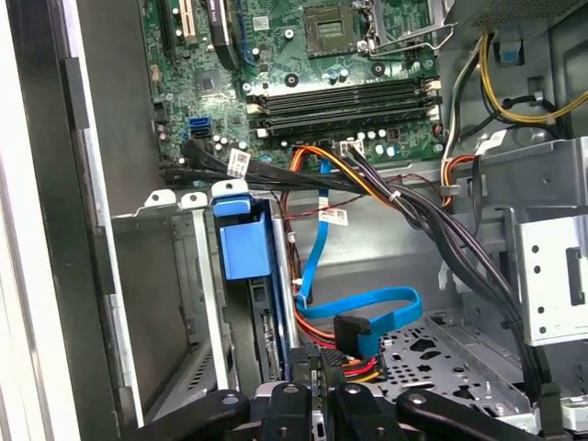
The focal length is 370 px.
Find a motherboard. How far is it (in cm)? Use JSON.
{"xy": [258, 77], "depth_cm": 31.2}
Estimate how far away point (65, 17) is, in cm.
16.1
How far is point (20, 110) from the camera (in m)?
0.158
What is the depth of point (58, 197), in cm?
15.9
